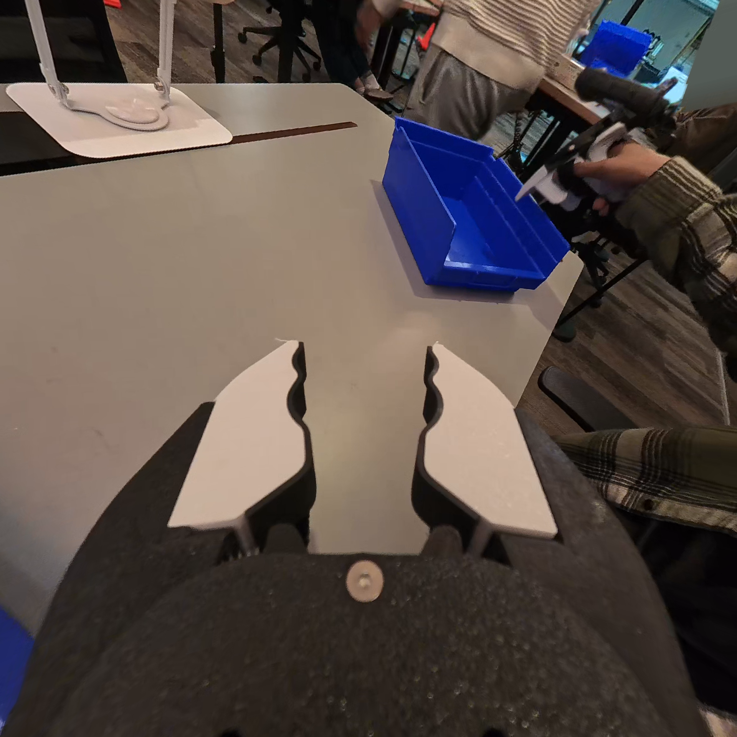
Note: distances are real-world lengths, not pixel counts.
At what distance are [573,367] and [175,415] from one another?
1989 mm

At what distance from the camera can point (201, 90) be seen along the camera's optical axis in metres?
0.546

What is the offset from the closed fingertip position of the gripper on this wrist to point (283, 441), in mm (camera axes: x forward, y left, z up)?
(-65, 21, -28)

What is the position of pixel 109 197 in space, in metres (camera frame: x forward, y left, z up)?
(0.354, 0.297, 0.196)

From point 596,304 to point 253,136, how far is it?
2455 millimetres

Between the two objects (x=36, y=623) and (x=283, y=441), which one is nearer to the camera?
(x=283, y=441)

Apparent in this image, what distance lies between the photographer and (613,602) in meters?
0.051

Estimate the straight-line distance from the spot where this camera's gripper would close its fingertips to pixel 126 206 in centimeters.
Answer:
39.1

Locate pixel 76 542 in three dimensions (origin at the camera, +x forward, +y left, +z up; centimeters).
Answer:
(19.9, 18.8, -11.2)

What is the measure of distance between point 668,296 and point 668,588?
357.8 cm

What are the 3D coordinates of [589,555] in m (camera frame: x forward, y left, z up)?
(0.057, -0.041, -0.035)

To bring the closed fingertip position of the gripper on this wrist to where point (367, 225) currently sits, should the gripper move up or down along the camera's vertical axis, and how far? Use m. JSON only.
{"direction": "up", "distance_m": 0.219}

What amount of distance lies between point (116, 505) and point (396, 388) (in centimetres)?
29.5

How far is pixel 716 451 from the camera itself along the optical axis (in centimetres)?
30.0

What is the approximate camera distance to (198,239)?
1.200ft

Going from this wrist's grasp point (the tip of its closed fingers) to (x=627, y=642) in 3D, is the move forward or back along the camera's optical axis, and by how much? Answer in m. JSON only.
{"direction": "back", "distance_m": 0.097}

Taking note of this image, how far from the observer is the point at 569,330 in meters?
1.883

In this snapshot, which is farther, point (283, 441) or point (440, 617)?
point (283, 441)

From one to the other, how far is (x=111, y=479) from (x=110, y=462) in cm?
1.3

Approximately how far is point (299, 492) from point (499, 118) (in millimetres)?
5411

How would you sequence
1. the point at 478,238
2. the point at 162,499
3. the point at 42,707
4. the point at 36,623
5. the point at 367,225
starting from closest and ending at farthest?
1. the point at 42,707
2. the point at 162,499
3. the point at 36,623
4. the point at 367,225
5. the point at 478,238

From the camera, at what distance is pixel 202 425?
0.082m

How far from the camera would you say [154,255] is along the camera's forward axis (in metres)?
0.334

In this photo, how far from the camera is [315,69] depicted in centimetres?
281.1

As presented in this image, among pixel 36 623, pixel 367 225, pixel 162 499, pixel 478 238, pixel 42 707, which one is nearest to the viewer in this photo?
pixel 42 707

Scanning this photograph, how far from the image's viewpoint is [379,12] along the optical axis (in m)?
1.828

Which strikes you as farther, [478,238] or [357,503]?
[478,238]
